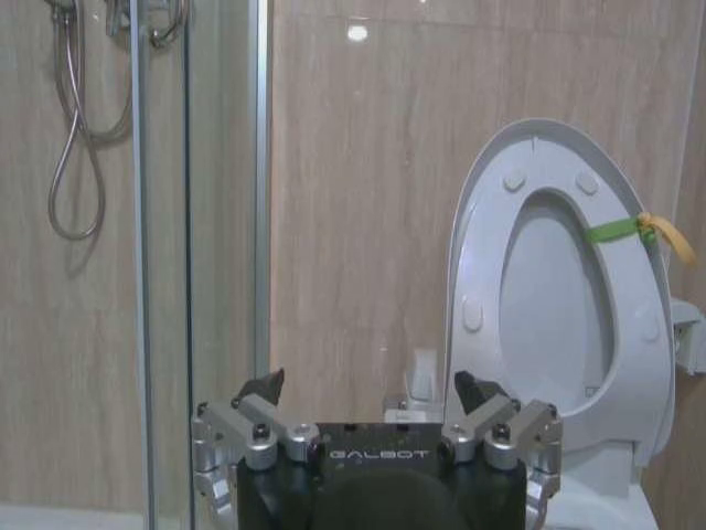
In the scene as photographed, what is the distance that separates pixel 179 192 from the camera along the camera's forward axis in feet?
1.978

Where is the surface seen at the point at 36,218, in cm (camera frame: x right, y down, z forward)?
(-86.1, -10.3, 96.4)

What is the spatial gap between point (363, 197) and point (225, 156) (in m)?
0.351

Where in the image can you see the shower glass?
(167, 222)

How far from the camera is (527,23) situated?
0.890m

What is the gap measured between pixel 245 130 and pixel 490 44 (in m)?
0.638

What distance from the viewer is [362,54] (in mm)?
907

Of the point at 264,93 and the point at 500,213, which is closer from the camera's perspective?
the point at 500,213

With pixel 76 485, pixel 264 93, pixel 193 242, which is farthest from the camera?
pixel 76 485

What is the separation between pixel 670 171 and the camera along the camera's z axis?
927 mm

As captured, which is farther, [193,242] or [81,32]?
[81,32]

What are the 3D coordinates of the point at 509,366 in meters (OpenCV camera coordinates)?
(0.295, 0.139, 0.676)

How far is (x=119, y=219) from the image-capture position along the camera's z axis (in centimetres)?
96.4

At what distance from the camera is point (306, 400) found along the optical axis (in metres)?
0.992

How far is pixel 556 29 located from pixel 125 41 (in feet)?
3.631

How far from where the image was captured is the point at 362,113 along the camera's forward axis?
92.7cm

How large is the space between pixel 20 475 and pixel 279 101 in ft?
3.506

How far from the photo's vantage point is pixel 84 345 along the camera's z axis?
98.7 cm

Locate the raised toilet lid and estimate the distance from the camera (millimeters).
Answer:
(563,310), 677 millimeters
